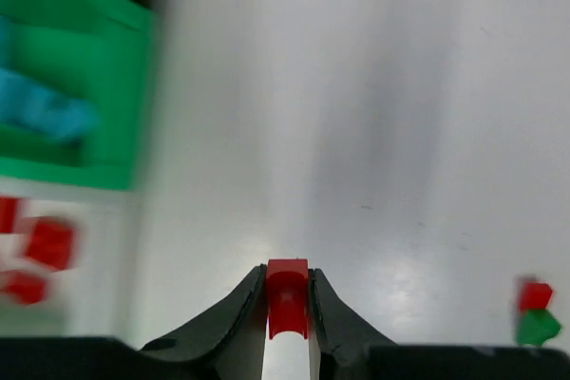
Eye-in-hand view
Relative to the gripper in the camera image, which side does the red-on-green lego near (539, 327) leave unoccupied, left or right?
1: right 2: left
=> 2
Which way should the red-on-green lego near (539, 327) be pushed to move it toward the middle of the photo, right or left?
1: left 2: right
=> 1
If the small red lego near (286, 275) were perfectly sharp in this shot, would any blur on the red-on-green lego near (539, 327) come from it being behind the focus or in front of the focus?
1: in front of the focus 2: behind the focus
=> 2
